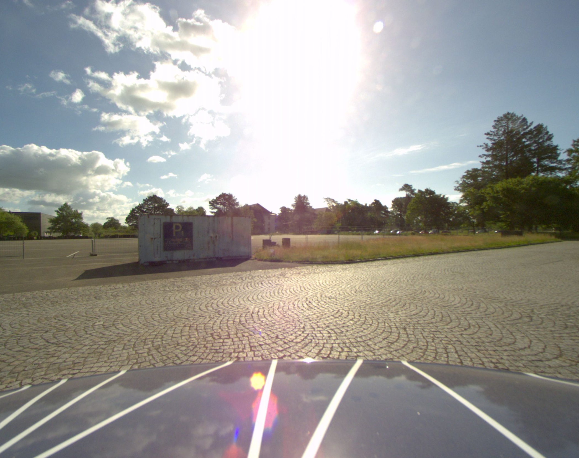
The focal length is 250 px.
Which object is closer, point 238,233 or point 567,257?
point 238,233

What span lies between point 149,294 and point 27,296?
3565 millimetres

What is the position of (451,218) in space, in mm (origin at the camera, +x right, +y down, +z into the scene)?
(36501, -2394, 59808)

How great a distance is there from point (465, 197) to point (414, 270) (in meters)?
56.4

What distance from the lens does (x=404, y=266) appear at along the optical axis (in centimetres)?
1317

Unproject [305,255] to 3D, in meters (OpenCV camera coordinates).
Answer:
(0.86, 1.62, 15.43)

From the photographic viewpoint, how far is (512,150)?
6279 cm

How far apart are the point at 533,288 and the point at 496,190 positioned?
53.4 m

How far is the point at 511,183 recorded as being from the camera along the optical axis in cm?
5212

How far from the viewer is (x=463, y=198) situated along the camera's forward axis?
5768cm

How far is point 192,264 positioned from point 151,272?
8.32 ft

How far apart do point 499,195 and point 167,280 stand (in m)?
62.8

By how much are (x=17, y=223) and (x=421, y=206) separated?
382 ft

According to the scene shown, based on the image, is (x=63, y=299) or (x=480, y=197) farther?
(x=480, y=197)

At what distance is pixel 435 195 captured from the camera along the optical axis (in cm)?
6084

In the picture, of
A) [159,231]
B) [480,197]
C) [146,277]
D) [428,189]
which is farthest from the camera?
[428,189]

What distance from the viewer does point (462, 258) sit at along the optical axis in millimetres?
16721

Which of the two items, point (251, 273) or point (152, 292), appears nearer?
point (152, 292)

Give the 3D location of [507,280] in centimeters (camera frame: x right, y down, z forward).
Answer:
(758, 182, 930)

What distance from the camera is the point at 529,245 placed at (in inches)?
1134

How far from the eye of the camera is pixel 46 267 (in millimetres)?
12226

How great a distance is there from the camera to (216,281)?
29.4 ft

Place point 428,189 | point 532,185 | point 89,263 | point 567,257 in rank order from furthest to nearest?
point 428,189
point 532,185
point 567,257
point 89,263
